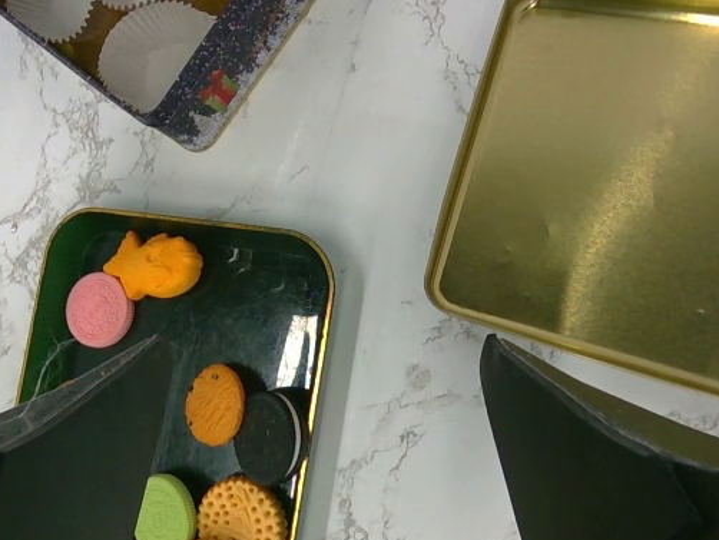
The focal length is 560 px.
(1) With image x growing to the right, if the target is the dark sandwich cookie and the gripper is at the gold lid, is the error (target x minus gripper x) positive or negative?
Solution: Negative
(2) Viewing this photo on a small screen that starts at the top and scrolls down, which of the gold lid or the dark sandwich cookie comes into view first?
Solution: The gold lid
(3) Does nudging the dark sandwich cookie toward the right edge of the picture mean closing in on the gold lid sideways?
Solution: Yes
